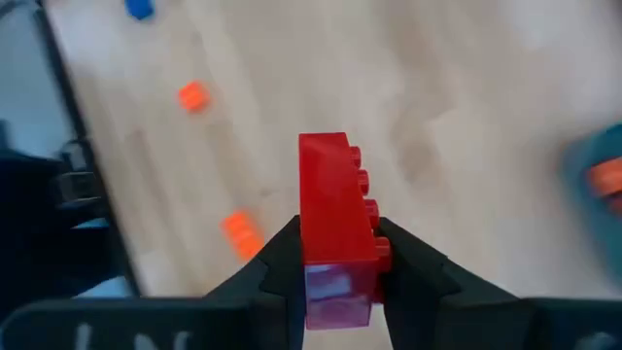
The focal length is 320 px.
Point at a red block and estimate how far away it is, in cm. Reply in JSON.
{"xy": [340, 252], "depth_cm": 7.9}
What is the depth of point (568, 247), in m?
0.362
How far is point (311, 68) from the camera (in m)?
0.424
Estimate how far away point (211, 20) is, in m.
0.455
